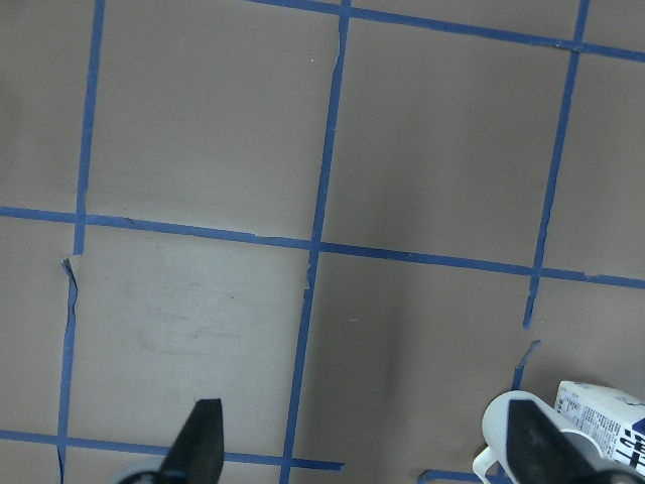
[request] How far away from the viewer does the spot at pixel column 225, row 438 sit?
[reply] Estimated at 50.4 cm.
[request] i need the depth for the spot at pixel column 578, row 288
[reply] Somewhere near 50.8 cm.
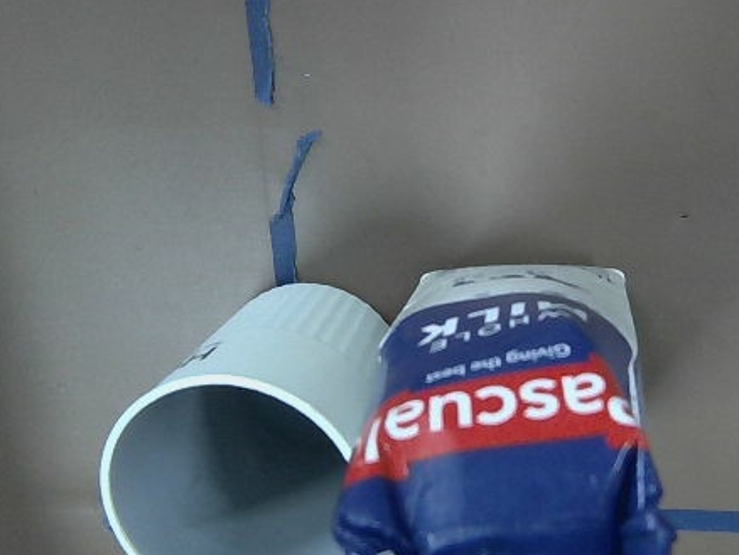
[request] How far away from the viewer does the spot at pixel column 24, row 456 sit?
[reply] Estimated at 37.1 cm.
[request] i need the depth for the spot at pixel column 419, row 154
[reply] Somewhere near 29.0 cm.
